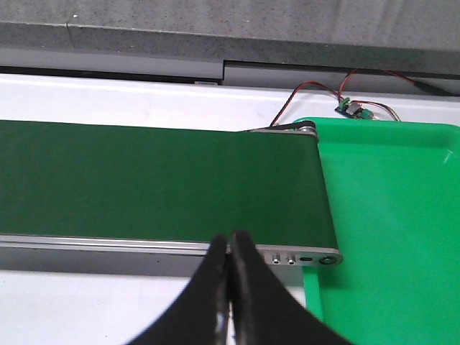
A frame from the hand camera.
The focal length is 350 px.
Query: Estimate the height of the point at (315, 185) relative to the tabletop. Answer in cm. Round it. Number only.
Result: 7
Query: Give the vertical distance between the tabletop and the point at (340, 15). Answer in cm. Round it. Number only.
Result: 9
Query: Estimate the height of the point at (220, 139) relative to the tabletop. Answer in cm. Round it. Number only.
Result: 7
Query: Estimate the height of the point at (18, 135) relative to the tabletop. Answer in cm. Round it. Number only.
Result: 7
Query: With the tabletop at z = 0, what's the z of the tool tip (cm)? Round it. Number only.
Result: 24
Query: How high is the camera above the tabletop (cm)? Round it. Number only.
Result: 35
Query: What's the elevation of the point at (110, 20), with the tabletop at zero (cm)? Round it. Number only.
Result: 9
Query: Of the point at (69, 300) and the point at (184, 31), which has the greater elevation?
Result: point at (184, 31)
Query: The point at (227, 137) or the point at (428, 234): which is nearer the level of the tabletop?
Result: point at (428, 234)
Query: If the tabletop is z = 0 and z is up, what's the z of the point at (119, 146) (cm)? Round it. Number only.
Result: 7
